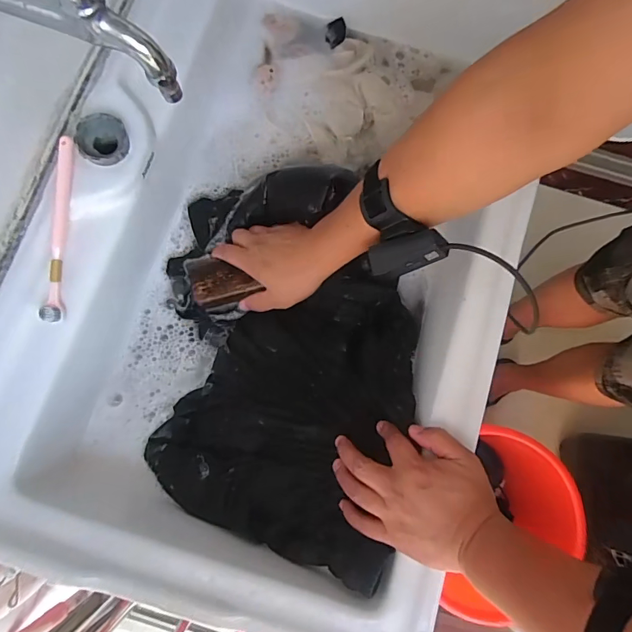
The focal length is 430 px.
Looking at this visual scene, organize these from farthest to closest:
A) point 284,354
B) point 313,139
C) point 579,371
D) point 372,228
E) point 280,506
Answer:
point 579,371
point 313,139
point 284,354
point 280,506
point 372,228

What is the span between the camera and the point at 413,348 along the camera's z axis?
55.5 cm

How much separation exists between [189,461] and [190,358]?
12.6 cm

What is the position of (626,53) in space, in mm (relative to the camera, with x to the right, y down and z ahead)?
(180, -152, 251)

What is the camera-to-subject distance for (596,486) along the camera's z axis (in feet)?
2.79

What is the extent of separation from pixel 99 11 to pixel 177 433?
0.42 m

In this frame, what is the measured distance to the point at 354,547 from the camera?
439mm

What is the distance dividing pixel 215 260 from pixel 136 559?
13.18 inches

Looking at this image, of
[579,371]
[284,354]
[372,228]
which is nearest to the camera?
[372,228]

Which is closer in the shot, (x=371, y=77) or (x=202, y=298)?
(x=202, y=298)

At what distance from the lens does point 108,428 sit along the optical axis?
527 mm

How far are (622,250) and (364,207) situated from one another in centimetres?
54.7

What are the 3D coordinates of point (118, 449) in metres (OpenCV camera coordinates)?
(-0.242, 0.163, 0.530)

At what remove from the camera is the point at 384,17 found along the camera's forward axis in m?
0.62

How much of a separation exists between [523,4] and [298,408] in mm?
605

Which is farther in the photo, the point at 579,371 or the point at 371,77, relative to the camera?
the point at 579,371

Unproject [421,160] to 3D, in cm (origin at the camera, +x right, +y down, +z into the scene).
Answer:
(8.6, -12.7, 35.4)

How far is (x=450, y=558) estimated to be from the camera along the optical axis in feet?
1.27

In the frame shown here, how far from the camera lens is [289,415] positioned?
1.605 ft

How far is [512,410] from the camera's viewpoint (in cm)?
130.2

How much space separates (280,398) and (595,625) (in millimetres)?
327

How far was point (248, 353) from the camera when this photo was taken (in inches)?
20.45
